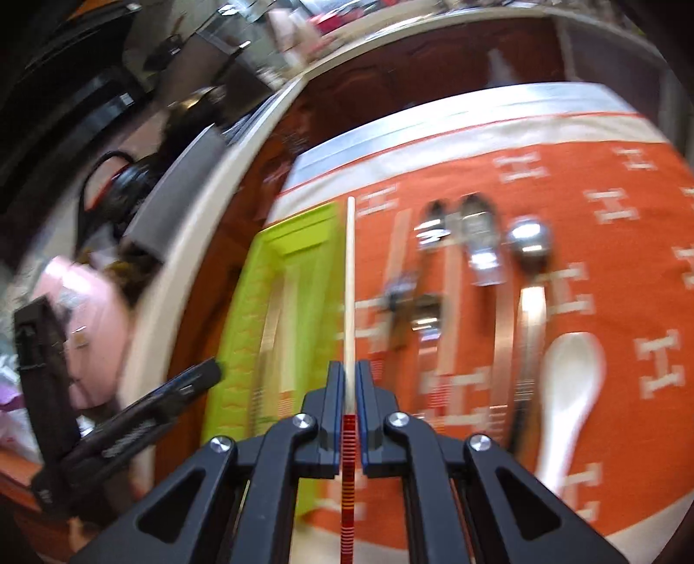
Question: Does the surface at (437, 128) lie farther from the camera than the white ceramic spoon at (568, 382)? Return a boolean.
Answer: true

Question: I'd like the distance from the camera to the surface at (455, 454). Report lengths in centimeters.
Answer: 6.6 cm

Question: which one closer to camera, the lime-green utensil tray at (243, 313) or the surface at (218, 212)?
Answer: the lime-green utensil tray at (243, 313)

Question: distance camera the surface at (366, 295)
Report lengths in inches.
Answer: 9.7 in

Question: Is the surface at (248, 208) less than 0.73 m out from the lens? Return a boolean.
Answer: true

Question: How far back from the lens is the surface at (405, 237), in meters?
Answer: 0.253 m

